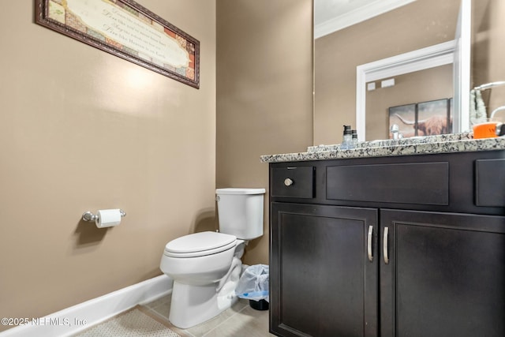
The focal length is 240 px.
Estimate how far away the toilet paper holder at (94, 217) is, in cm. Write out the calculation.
Edge pixels: (81, 217), (125, 213)
Actual size: about 24.8 cm
Apparent size = sqrt((125 - 81)^2 + (217 - 213)^2) = 44 px
Depth = focal length * actual size / apparent size = 240 * 24.8 / 44 = 135.3 cm
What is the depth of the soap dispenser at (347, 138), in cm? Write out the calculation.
Edge pixels: (346, 125), (346, 149)
Actual size: about 14.0 cm
Apparent size = 149 - 125 = 24 px
Depth = focal length * actual size / apparent size = 240 * 14.0 / 24 = 140.0 cm
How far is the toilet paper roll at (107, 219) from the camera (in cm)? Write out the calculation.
Edge pixels: (95, 218), (122, 216)
Actual size: about 15.2 cm
Apparent size = sqrt((122 - 95)^2 + (218 - 216)^2) = 27 px
Depth = focal length * actual size / apparent size = 240 * 15.2 / 27 = 135.1 cm
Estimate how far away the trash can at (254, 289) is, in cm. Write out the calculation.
Edge pixels: (257, 264), (257, 310)
Actual size: about 29.7 cm
Apparent size = 310 - 264 = 46 px
Depth = focal length * actual size / apparent size = 240 * 29.7 / 46 = 155.0 cm
